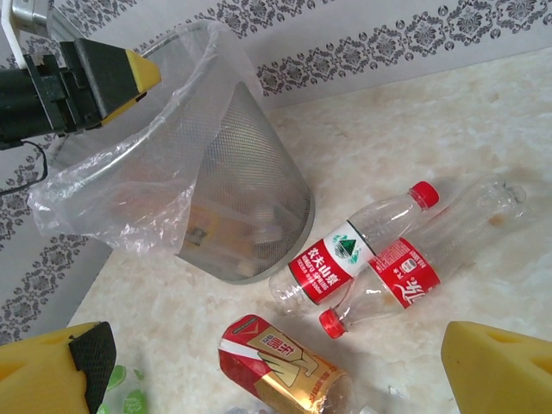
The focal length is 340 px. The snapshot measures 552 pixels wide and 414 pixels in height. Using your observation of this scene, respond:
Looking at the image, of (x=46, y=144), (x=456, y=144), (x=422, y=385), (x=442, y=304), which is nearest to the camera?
(x=422, y=385)

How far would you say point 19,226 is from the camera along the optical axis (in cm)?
69.0

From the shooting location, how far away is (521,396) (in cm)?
6.6

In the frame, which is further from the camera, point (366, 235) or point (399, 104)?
point (399, 104)

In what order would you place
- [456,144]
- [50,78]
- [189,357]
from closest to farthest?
[50,78] → [456,144] → [189,357]

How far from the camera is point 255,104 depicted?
41.3 cm

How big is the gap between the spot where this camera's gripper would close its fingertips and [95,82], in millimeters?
260

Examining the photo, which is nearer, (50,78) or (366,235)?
(50,78)

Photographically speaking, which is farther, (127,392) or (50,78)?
(127,392)

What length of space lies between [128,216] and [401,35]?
0.48 metres

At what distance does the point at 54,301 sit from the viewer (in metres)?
0.74

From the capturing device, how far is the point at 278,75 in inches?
26.49

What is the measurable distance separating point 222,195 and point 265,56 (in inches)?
15.32

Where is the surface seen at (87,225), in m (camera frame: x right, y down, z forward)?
(-0.186, 0.015, 0.331)

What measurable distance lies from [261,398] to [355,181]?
31.9 cm

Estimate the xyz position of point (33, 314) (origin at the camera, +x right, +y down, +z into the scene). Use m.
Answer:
(-0.514, 0.219, 0.709)

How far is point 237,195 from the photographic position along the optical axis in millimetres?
390

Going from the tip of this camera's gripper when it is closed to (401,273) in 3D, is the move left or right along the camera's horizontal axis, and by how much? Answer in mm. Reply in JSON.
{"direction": "right", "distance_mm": 123}

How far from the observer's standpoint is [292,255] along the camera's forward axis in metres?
0.49

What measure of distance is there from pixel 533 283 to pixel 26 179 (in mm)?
866

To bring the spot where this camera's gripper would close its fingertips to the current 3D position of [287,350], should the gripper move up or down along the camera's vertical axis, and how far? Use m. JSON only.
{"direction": "down", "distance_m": 0.110}

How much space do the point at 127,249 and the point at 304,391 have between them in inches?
8.87

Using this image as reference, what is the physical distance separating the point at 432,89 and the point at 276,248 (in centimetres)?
35.6

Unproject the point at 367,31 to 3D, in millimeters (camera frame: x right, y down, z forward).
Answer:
(146, -286, 537)

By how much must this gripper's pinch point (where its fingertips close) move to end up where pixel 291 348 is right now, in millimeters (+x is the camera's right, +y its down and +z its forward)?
(15, 108, 258)

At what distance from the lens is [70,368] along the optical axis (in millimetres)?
75

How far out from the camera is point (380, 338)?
36.6cm
